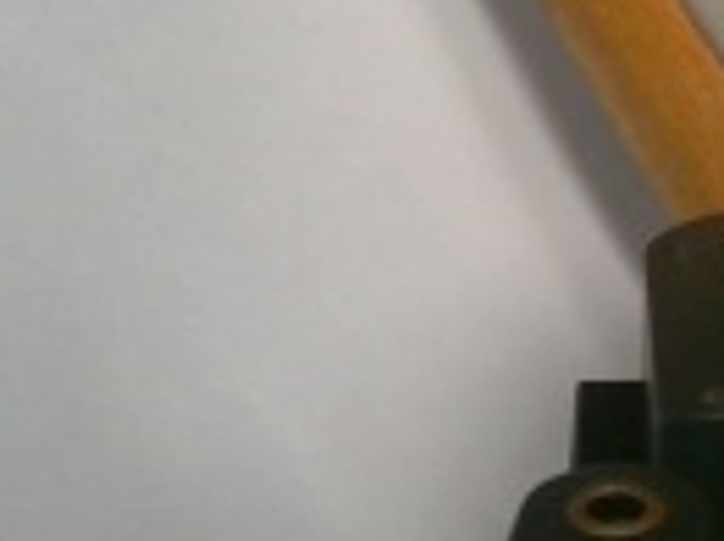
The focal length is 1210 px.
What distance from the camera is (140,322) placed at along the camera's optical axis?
0.427 ft

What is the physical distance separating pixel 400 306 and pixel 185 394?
0.023 m

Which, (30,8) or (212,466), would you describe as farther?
(30,8)

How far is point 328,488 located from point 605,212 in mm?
40

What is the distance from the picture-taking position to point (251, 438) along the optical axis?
12.3cm

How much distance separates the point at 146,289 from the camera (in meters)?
0.132

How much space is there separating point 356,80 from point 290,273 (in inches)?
0.99

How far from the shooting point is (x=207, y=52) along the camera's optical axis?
145 millimetres

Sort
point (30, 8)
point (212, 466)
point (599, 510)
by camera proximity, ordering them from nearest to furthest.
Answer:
point (599, 510) → point (212, 466) → point (30, 8)

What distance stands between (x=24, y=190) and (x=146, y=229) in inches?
0.55

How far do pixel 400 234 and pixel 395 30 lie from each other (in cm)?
2.7

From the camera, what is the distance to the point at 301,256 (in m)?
0.131

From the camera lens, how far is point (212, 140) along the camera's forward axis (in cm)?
13.9

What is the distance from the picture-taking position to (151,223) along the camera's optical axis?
0.135 metres

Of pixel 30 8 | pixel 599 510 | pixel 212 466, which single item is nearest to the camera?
pixel 599 510

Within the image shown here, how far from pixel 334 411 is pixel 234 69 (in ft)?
0.144

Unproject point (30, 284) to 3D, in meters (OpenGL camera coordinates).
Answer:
(-0.033, -0.001, -0.134)

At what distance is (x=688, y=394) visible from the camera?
7.1cm

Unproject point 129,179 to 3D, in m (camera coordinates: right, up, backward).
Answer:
(-0.024, 0.010, -0.138)

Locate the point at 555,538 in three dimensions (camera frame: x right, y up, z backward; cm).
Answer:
(1.0, -1.4, -6.4)

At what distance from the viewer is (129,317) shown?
0.131 meters
